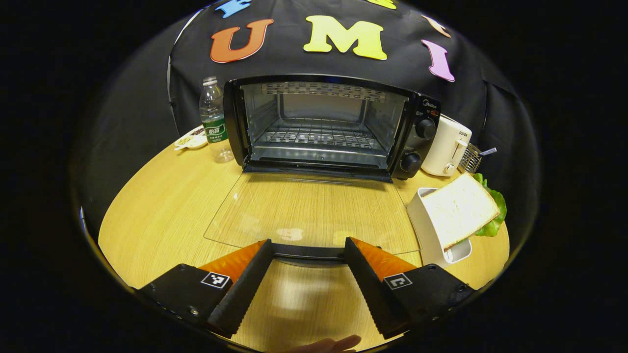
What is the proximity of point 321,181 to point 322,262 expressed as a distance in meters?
0.15

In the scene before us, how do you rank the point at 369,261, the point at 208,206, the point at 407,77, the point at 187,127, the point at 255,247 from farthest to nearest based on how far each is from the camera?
the point at 187,127 → the point at 407,77 → the point at 208,206 → the point at 255,247 → the point at 369,261

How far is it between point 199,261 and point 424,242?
0.957 ft

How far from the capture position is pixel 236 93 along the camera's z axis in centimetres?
17.1

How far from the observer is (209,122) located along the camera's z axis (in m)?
0.24

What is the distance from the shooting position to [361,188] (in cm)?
25.7

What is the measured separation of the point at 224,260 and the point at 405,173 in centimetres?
29.1

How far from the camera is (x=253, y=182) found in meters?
0.26

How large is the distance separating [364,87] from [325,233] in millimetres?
221

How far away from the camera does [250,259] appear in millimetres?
103

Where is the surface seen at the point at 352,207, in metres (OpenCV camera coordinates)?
(0.060, 0.047, 0.224)

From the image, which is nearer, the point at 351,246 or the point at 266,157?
the point at 351,246

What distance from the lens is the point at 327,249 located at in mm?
158

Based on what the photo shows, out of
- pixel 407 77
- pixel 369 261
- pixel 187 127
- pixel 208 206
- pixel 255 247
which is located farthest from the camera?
pixel 187 127

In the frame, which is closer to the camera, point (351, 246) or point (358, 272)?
point (358, 272)

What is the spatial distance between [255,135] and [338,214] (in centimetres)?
20.8

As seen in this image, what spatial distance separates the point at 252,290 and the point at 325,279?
92 mm

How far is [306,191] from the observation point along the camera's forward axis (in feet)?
0.82

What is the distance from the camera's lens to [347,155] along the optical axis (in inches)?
10.44

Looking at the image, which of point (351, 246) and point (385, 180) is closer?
point (351, 246)

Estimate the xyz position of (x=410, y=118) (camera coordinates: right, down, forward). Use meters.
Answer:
(0.140, -0.099, 0.175)

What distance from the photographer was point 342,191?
0.25 m

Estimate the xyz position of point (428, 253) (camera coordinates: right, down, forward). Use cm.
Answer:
(14.3, 10.3, 13.1)
